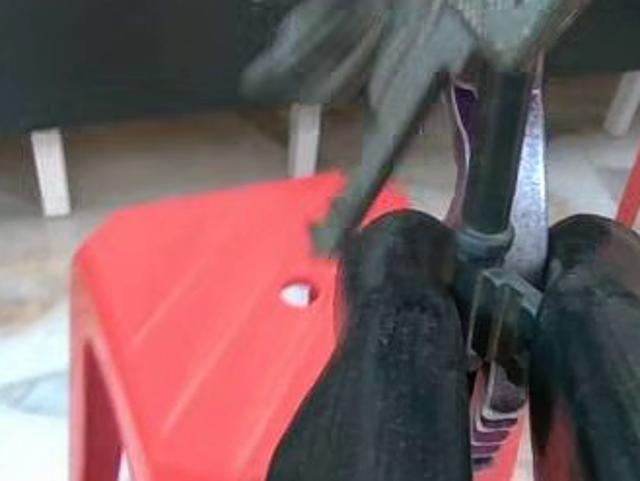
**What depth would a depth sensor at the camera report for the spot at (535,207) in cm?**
9.3 centimeters.

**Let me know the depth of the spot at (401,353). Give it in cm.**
6.7 centimeters.

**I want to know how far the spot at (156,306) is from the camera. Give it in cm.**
58.0 centimeters.

